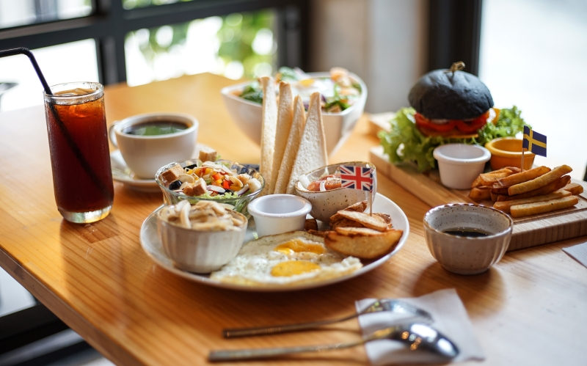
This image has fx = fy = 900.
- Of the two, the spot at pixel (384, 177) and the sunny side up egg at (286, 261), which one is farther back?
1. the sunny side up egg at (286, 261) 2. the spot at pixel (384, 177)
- 2.
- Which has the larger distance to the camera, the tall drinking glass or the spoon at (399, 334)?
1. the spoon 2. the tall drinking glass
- 2.
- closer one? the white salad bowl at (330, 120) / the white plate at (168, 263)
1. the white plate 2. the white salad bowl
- 1.
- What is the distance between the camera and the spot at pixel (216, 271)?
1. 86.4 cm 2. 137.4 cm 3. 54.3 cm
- 1.
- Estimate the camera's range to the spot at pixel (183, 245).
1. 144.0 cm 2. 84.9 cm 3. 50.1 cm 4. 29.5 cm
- 2.
